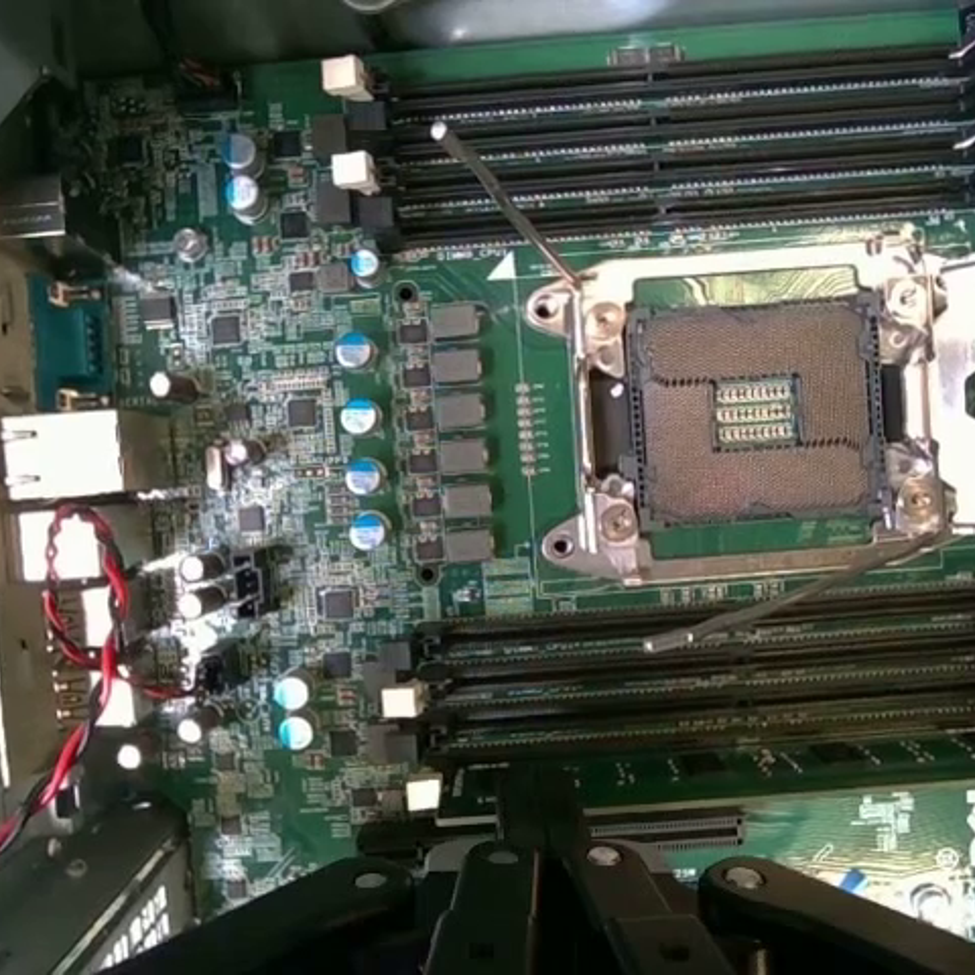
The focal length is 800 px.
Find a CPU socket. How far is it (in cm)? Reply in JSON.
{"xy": [787, 380], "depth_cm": 18.7}
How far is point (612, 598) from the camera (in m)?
0.190
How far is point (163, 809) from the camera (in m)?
0.192
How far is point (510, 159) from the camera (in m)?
0.186
